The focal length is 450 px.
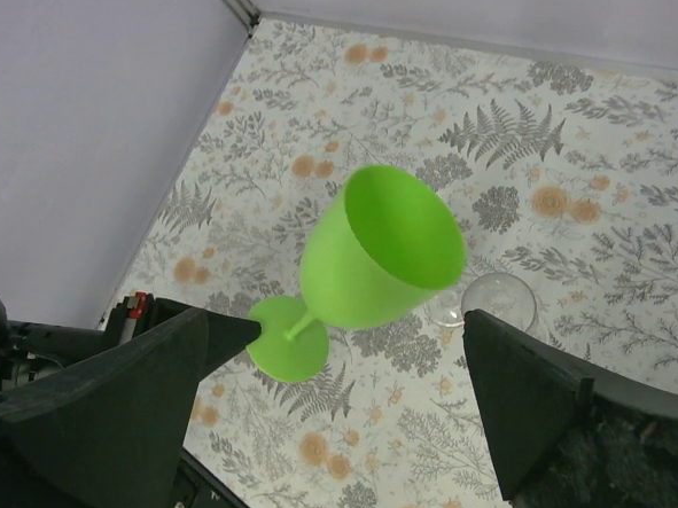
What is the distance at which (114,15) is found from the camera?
2.275 ft

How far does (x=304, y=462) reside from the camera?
0.58 meters

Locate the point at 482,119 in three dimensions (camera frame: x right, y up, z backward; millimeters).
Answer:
(192, 180, -604)

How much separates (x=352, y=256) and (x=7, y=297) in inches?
28.91

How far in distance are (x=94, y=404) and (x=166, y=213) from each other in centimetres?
78.3

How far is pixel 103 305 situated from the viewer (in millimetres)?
843

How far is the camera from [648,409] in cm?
6.3

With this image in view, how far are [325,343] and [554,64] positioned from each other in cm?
48.3

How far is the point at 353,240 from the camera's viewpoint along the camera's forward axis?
226 mm

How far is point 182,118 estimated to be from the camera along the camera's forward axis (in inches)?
33.56

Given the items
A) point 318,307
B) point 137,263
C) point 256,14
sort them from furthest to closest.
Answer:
point 256,14, point 137,263, point 318,307

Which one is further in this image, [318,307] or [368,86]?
[368,86]

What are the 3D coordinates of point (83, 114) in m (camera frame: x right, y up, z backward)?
(-0.408, 0.223, -0.710)

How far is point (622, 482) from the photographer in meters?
0.07

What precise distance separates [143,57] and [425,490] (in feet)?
2.56

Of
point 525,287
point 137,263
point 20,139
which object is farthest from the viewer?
point 137,263

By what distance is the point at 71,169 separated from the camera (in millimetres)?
727

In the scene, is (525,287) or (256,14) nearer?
(525,287)

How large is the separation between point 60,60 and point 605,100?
75.2 centimetres

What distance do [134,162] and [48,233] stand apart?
0.618 ft

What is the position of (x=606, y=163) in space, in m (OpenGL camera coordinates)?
(0.313, 0.106, -0.524)

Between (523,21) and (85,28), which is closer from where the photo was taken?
(523,21)

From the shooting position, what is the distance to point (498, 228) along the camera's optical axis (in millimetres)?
557
